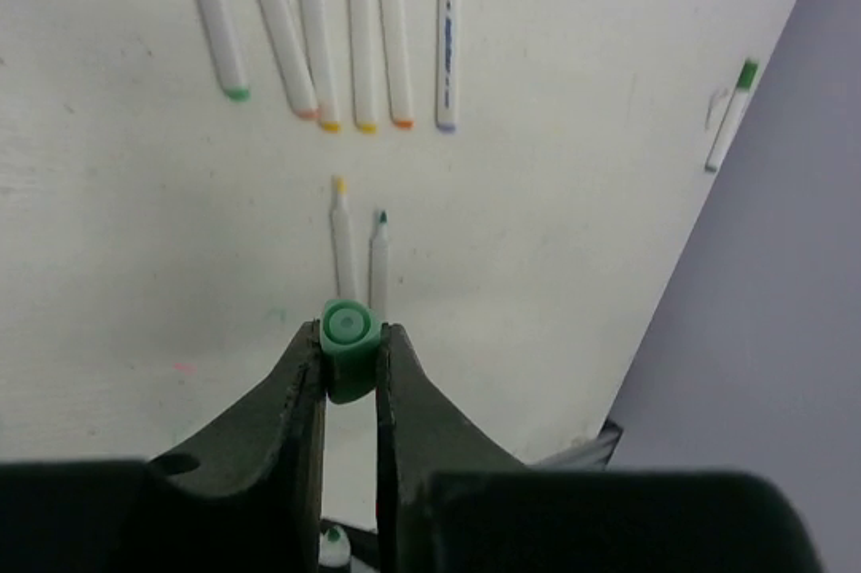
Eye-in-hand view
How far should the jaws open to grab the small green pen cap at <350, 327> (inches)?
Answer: 0.4
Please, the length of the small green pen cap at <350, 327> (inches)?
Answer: 0.8
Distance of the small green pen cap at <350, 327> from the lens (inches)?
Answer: 4.8
